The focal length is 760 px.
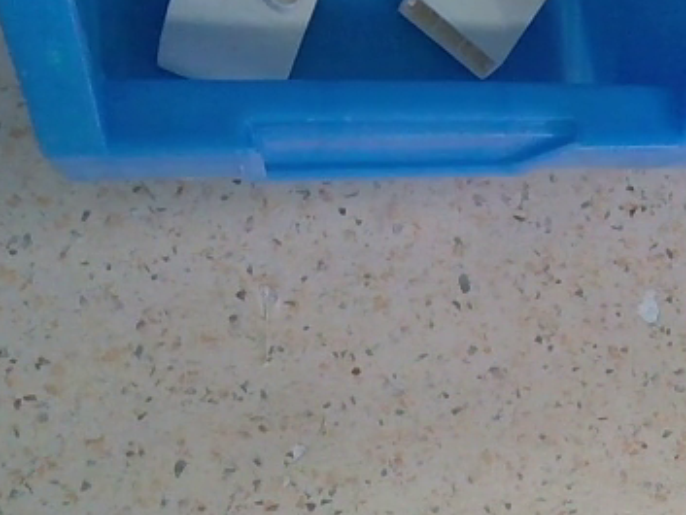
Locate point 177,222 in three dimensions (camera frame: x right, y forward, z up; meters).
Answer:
(-0.043, 0.211, 0.009)

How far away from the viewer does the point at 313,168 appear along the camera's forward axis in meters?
0.179

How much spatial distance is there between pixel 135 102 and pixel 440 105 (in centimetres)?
6.2

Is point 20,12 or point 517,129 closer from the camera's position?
point 20,12

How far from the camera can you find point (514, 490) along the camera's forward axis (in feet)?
0.724

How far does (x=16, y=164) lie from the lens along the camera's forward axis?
205mm

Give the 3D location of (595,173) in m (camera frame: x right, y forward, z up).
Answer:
(0.079, 0.233, 0.026)

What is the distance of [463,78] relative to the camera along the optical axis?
22.3cm

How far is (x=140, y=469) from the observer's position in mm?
204

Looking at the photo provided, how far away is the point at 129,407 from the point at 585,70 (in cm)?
16.1

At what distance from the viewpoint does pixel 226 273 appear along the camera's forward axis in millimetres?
212

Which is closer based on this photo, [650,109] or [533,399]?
[650,109]

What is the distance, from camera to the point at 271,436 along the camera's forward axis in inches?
8.27

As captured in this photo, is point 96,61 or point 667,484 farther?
point 667,484

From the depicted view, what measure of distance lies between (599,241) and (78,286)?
15.1cm

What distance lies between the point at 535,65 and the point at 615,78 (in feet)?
0.086

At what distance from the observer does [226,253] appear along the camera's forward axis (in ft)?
0.696
